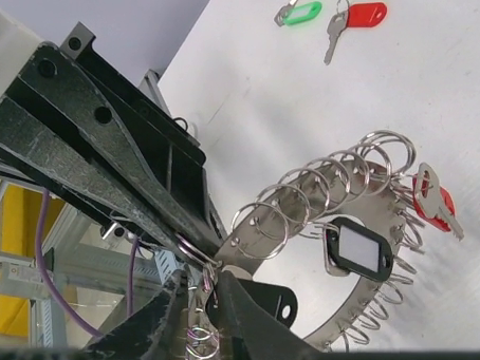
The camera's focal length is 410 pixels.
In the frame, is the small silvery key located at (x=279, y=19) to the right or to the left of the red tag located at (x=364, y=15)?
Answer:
left
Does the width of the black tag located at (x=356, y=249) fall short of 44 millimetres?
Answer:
Yes.
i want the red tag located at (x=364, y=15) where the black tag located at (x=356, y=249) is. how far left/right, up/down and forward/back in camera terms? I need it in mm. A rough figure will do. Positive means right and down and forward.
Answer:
(-81, +205, -199)
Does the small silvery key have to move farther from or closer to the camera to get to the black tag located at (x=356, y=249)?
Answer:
closer
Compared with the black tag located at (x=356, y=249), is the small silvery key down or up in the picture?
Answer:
up
